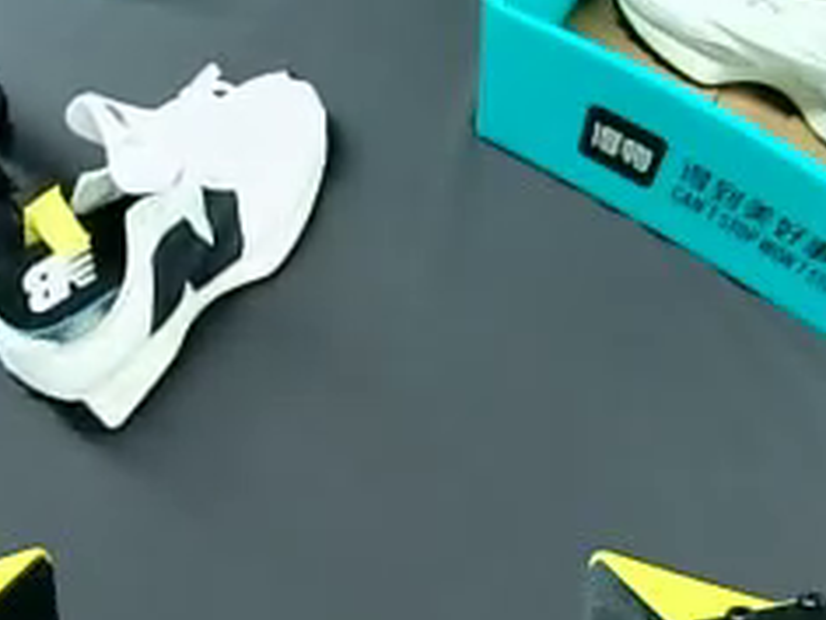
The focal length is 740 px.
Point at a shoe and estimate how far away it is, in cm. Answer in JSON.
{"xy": [194, 208], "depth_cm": 45.7}
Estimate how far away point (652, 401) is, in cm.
44.2
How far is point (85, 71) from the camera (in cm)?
62.7
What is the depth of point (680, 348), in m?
0.452
